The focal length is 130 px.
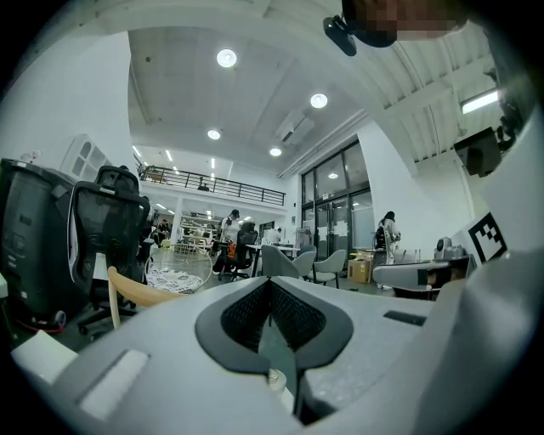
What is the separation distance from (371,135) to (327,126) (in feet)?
6.57

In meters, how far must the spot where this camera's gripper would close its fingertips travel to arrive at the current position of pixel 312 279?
1.59

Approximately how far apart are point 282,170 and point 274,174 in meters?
0.54

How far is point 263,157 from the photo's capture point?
645.9 centimetres

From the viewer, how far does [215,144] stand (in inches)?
217.59

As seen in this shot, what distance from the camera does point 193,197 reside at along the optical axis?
4.84 m

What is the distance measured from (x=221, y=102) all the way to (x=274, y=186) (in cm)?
469.9

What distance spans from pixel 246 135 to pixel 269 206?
141.49 inches

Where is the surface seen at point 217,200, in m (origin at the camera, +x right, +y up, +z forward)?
(-2.314, 0.665, 5.298)

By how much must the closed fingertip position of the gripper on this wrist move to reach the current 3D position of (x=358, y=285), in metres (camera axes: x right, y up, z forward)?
(1.803, -1.392, 2.062)

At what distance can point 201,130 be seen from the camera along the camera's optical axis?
15.389 feet

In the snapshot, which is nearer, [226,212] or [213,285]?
[213,285]

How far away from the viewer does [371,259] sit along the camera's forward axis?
2382mm

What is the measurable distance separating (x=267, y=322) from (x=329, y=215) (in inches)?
175.37

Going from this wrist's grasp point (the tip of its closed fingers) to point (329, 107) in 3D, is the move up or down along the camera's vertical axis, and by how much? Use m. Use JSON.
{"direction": "up", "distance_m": 3.980}

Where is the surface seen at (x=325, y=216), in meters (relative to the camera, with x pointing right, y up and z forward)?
(2.196, -0.031, 4.882)

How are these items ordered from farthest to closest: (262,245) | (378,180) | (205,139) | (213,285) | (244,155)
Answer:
1. (244,155)
2. (205,139)
3. (378,180)
4. (213,285)
5. (262,245)

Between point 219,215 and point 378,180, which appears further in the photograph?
point 219,215

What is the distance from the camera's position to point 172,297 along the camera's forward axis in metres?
0.24

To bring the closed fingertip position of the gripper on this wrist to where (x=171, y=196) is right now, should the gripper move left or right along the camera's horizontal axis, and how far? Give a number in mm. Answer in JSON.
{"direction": "left", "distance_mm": 4044}

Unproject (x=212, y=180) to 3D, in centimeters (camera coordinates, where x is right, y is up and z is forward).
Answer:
(-270.3, 163.7, 561.3)

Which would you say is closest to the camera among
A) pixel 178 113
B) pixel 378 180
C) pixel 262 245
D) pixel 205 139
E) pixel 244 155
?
pixel 262 245

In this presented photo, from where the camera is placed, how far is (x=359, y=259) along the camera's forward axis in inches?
104.99

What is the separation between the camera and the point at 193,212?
5.71 metres

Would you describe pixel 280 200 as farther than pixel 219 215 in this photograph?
Yes

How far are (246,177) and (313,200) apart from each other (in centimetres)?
353.5

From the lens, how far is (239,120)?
4531mm
